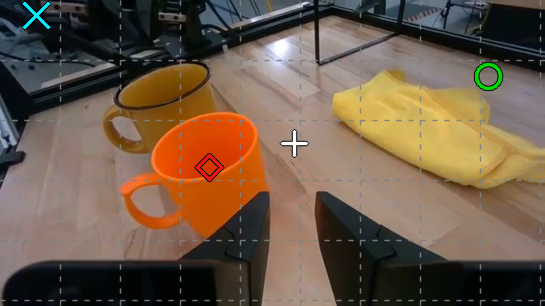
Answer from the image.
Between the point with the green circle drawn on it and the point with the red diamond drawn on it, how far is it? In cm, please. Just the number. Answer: 41.7
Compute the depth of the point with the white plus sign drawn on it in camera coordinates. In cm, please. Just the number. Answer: 34.7
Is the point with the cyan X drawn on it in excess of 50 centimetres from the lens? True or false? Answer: false
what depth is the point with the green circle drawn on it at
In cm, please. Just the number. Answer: 39.9
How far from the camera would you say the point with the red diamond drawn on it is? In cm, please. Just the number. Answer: 27.0
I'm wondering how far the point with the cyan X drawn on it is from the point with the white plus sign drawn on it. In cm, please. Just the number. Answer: 34.0
